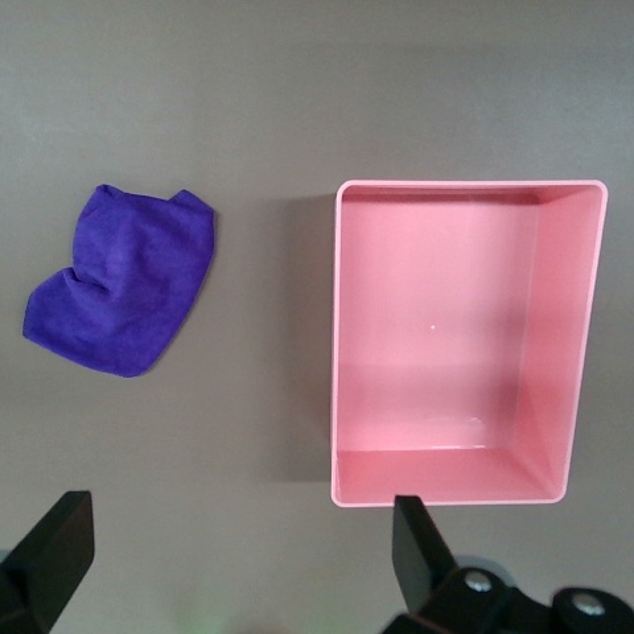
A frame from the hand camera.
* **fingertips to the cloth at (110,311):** 42.0cm.
